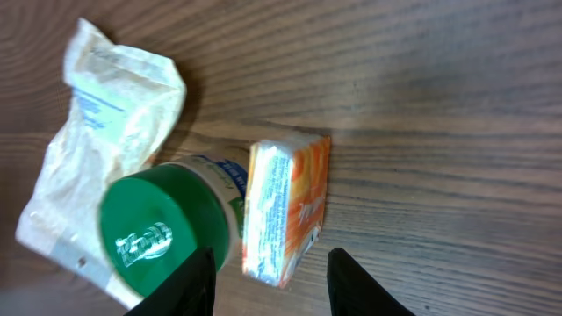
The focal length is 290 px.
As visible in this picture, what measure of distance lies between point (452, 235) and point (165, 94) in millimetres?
195

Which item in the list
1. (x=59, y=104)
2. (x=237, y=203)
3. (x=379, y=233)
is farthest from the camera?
(x=59, y=104)

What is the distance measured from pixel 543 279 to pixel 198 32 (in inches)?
9.73

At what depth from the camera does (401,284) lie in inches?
6.82

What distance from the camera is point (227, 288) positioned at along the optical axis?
0.233 m

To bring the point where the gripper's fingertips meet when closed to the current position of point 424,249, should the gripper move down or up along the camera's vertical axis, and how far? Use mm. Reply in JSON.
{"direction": "down", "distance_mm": 19}

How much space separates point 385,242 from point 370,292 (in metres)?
0.120

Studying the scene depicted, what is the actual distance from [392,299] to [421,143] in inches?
4.47

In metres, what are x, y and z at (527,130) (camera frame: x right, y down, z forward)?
(0.118, -0.012, 0.134)

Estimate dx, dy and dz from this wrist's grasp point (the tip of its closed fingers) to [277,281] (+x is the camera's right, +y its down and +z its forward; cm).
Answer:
(0.0, 3.1, 5.4)

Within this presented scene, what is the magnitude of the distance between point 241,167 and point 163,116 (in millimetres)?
69

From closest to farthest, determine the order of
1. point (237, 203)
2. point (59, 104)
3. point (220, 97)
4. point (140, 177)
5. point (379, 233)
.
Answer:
point (140, 177), point (237, 203), point (379, 233), point (220, 97), point (59, 104)

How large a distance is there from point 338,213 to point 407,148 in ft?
0.189

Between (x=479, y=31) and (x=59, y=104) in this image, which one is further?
(x=59, y=104)

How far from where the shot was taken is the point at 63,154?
0.259 metres

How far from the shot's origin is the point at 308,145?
145 mm

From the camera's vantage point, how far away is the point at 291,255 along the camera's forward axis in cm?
14.7

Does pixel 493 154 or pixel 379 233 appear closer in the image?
pixel 493 154

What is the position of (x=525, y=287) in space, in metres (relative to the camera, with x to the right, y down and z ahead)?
(0.128, 0.068, 0.146)

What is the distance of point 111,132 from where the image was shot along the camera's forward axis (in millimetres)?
200

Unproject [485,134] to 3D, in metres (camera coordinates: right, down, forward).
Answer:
(0.103, -0.011, 0.141)

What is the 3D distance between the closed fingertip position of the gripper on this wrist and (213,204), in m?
0.054

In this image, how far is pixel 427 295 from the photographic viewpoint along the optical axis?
0.551ft

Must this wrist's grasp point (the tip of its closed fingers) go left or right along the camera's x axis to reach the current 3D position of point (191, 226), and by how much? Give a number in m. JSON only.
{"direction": "left", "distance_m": 0.037}

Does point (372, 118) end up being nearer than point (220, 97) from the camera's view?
Yes

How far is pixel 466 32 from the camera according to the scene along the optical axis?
137 millimetres

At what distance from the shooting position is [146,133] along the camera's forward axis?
19.6 cm
